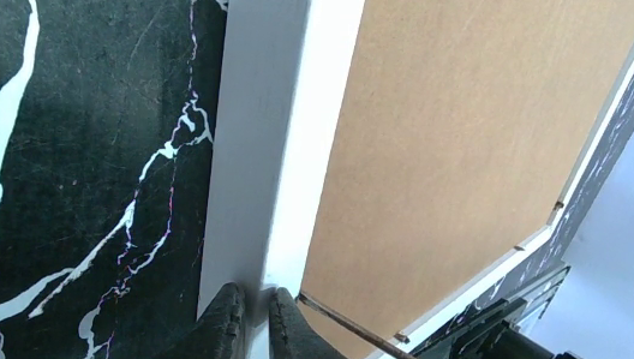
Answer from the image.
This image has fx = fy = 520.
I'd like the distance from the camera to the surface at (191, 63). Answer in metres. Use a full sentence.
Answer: Seen from the camera, the surface at (191, 63) lies at a depth of 0.122 metres.
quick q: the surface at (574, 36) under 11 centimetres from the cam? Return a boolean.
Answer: false
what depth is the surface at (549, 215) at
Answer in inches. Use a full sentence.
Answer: The camera sees the surface at (549, 215) at a depth of 15.9 inches.
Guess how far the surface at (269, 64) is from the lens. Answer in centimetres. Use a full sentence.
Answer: From the lens, the surface at (269, 64) is about 11.9 centimetres away.
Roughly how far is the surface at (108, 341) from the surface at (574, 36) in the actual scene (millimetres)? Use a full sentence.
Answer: In the real scene, the surface at (108, 341) and the surface at (574, 36) are separated by 245 millimetres, point to point.
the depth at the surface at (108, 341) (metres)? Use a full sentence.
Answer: The camera sees the surface at (108, 341) at a depth of 0.138 metres.
